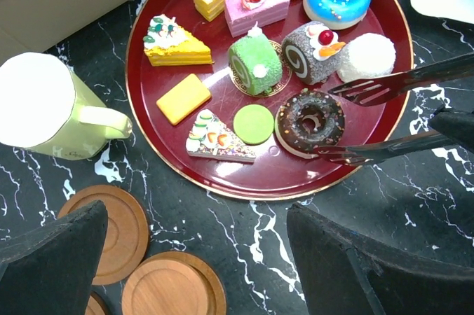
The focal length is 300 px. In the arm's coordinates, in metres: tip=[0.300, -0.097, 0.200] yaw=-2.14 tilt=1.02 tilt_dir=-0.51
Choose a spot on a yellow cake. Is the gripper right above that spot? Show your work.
Yellow cake: pixel (174, 48)
Going straight down, the gripper lands at: (214, 210)
Offset right in the picture ≈ -0.041 m
Offset up in the picture ≈ 0.172 m
Picture right, in the arm's axes = (cos(yaw), sin(yaw)) = (cos(-2.14), sin(-2.14)) = (-0.539, -0.842)
Picture up, in the arm's axes = (-sin(yaw), cos(yaw)) = (0.842, -0.539)
Move = offset right × picture right + offset up × picture up = -0.041 × (-0.539, -0.842) + 0.172 × (0.842, -0.539) = (0.167, -0.058) m
New position = tip + move = (0.300, -0.097) + (0.167, -0.058) = (0.467, -0.155) m
Length of the move = √(0.167² + (-0.058)²) = 0.177 m
Lined up (within 0.02 m)? 0.177 ≥ 0.02, so no
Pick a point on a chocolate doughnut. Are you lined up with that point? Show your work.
Chocolate doughnut: pixel (312, 105)
Going straight down, the gripper lands at: (214, 210)
Offset right in the picture ≈ 0.100 m
Offset up in the picture ≈ 0.104 m
Picture right, in the arm's axes = (cos(yaw), sin(yaw)) = (cos(-2.14), sin(-2.14)) = (-0.539, -0.842)
Picture up, in the arm's axes = (-sin(yaw), cos(yaw)) = (0.842, -0.539)
Move = offset right × picture right + offset up × picture up = 0.100 × (-0.539, -0.842) + 0.104 × (0.842, -0.539) = (0.034, -0.140) m
New position = tip + move = (0.300, -0.097) + (0.034, -0.140) = (0.334, -0.237) m
Length of the move = √(0.034² + (-0.140)²) = 0.144 m
Lined up (within 0.02 m)? 0.144 ≥ 0.02, so no
